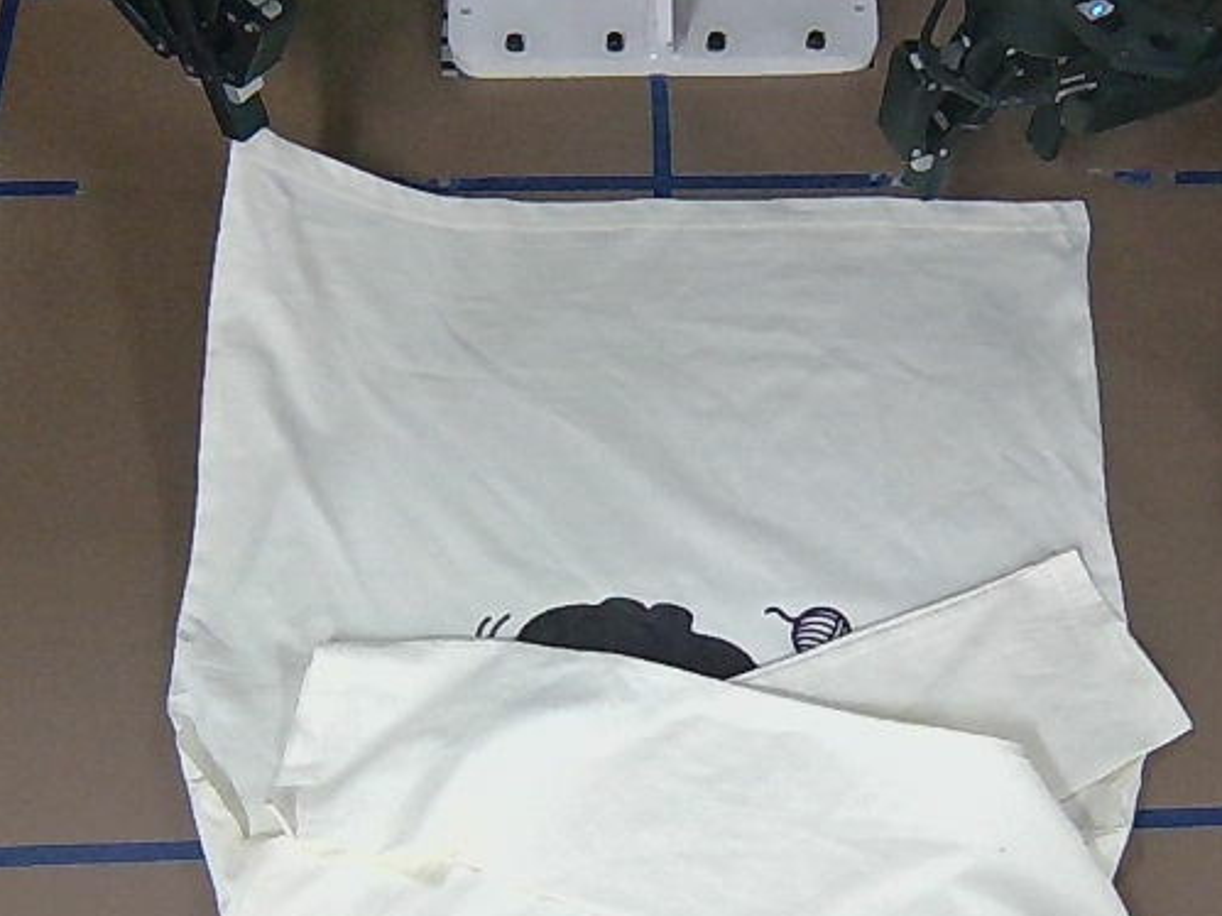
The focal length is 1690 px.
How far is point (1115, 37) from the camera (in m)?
0.75
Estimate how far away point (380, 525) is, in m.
0.89
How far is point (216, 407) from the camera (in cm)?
88.1
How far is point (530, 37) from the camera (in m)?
1.02
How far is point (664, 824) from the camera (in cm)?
83.2
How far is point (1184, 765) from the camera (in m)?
0.86
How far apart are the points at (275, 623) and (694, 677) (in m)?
0.22
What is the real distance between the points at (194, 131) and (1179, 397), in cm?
59.5
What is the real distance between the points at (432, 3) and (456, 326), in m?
0.24
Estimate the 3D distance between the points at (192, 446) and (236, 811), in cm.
20.6
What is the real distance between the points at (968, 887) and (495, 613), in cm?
27.9
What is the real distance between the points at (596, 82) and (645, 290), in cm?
15.3
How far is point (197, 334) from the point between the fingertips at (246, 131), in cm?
11.5
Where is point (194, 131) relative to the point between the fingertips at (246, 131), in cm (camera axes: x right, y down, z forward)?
-6.5, -3.1, 10.9
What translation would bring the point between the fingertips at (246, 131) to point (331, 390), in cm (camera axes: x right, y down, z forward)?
3.9, 13.3, 2.4
